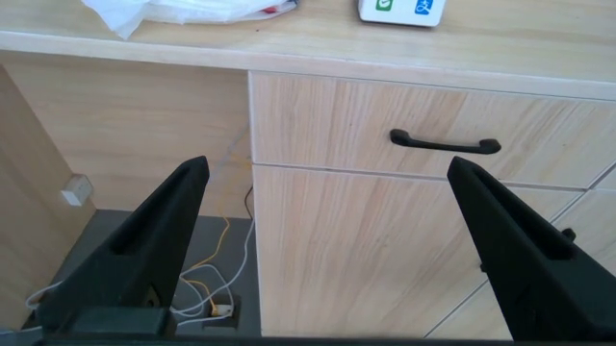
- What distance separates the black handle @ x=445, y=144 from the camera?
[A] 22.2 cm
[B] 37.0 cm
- B
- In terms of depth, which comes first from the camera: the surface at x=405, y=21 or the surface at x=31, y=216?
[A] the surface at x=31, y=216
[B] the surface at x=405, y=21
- B
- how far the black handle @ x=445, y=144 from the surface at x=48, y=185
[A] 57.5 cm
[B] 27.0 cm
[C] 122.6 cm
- C
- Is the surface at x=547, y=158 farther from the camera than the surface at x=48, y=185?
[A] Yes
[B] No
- B
